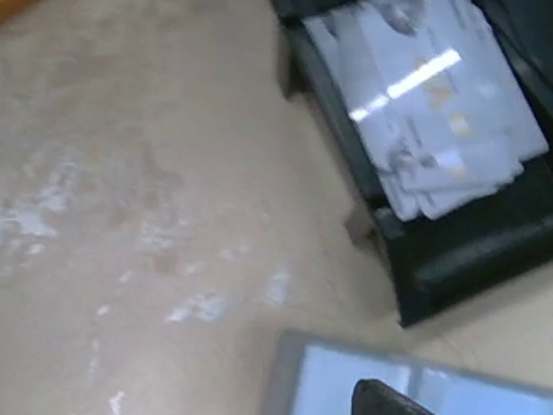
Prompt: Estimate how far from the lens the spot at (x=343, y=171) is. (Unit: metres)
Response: Approximately 0.370 m.

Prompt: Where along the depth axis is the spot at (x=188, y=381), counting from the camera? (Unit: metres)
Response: Looks like 0.350 m.

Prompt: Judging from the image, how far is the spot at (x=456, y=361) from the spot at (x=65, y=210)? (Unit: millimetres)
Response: It comes to 229 mm.

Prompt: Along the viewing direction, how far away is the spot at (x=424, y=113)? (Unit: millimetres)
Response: The spot at (x=424, y=113) sits about 356 mm away.

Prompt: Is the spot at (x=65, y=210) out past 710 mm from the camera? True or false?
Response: false

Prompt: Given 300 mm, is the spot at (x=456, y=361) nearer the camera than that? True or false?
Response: false

